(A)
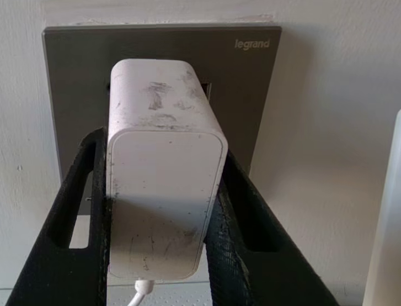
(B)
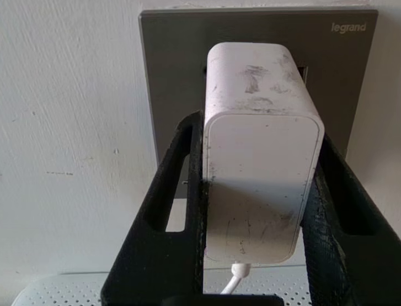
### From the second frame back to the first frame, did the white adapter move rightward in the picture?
No

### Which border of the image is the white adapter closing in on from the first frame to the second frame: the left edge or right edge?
Right edge

